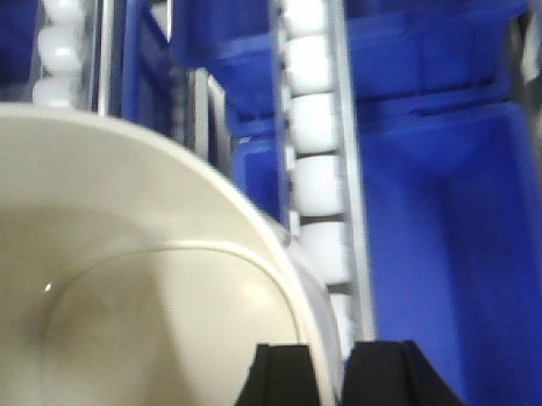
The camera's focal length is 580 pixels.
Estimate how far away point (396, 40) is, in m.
0.585
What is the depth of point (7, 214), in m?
0.153
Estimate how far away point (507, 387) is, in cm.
70.1
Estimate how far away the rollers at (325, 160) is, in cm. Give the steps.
Real size ≈ 3.7 cm
Edge pixels: (285, 164), (357, 157)
Apparent size = sqrt((357 - 285)^2 + (164 - 157)^2) = 72 px
Depth = focal length * real size / apparent size = 580 * 3.7 / 72 = 29.8 cm
